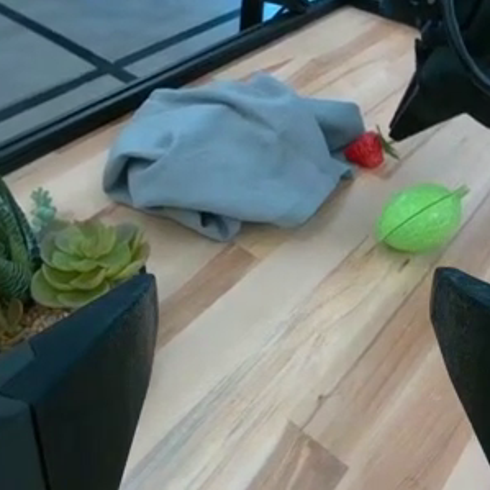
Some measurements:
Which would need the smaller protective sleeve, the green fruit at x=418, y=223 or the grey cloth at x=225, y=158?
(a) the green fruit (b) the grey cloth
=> (a)
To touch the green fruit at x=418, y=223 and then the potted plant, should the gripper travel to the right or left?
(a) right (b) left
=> (b)
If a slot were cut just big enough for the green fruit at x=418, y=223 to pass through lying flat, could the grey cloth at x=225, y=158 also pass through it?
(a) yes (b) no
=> (b)
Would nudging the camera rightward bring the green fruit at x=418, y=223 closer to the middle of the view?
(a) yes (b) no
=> (a)
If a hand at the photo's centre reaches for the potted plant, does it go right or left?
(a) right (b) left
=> (b)
